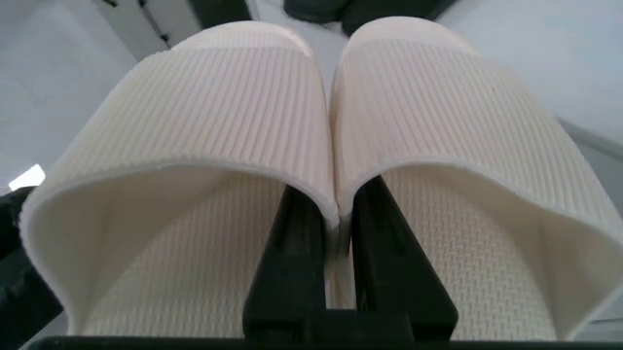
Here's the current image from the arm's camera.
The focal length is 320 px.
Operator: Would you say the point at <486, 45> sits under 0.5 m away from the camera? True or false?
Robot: True.
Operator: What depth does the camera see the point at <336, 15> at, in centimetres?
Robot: Roughly 40.6 cm.
